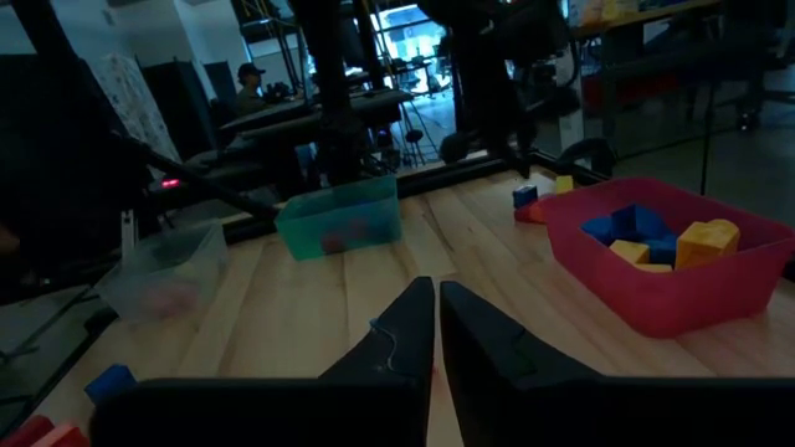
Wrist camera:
You point straight at the red bin at <672, 303> after moving 19.1 cm to the right and 10.3 cm down.
Aligning the TCP with the yellow block at <708, 241> requires a shift to the right.
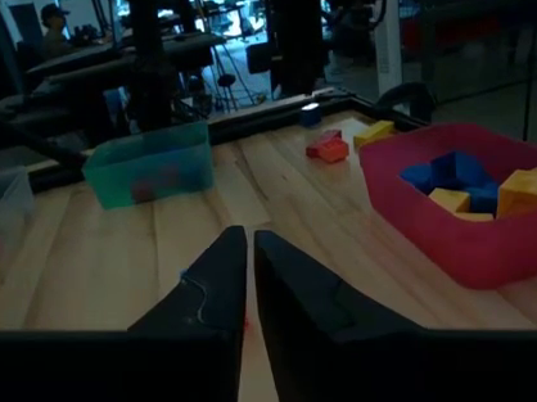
You point straight at the red bin at <493, 253> after moving 19.1 cm to the right and 10.3 cm down.
Aligning the TCP with the yellow block at <456, 197> requires a shift to the right.
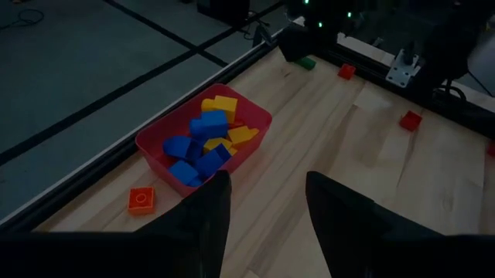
You point straight at the orange square brick at <140, 207> after moving 15.6 cm to the left and 14.2 cm down.
Aligning the TCP with the red bin at <171, 127> requires a shift to the left.
